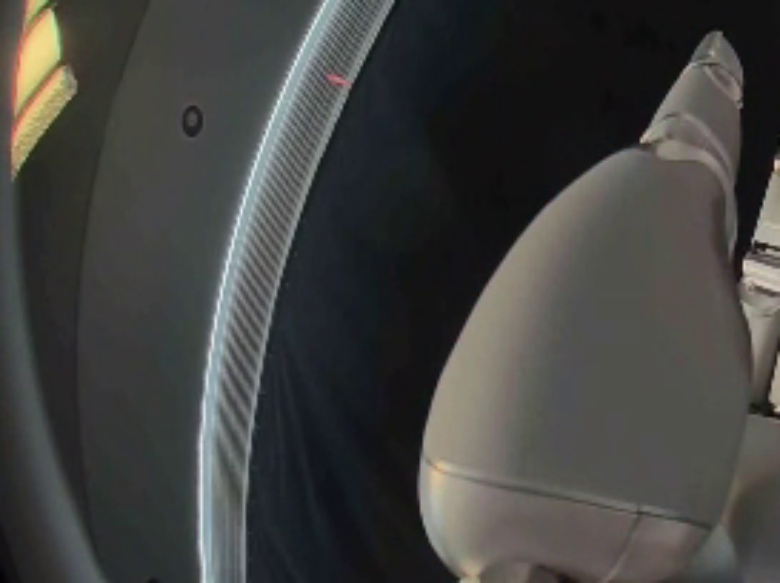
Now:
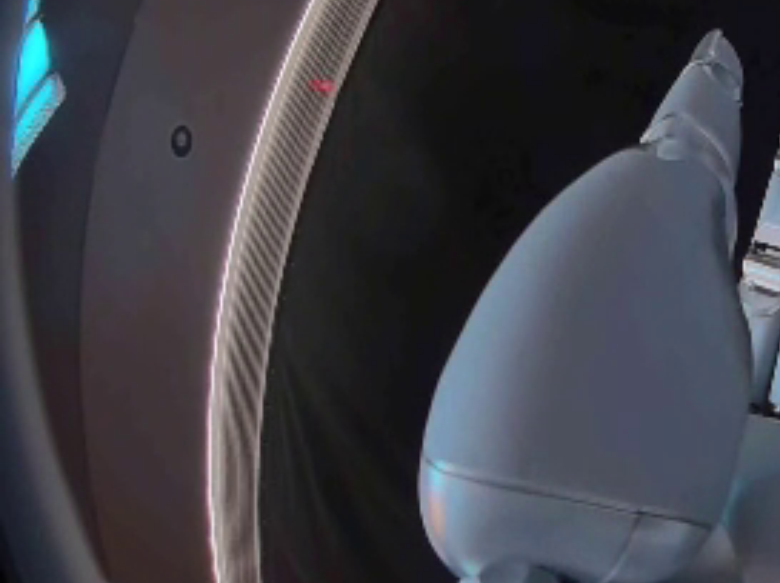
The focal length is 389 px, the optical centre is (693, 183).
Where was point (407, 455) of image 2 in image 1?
[405, 455]
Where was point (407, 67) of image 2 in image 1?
[420, 71]
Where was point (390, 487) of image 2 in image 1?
[381, 484]
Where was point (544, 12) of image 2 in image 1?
[560, 32]
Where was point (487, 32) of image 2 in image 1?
[502, 46]
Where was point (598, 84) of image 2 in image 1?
[611, 111]
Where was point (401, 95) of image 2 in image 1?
[413, 99]
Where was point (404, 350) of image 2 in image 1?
[403, 352]
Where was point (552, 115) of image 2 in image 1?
[563, 138]
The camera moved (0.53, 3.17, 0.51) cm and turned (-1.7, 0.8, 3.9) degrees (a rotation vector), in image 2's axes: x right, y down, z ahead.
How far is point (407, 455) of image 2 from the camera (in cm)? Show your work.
Match in image 1: (405, 455)
Lens distortion: too large to triangulate
Depth by eye ≈ 65.6 cm
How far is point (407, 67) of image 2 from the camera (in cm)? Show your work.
Match in image 1: (420, 71)
Lens distortion: too large to triangulate
Depth by eye ≈ 84.1 cm
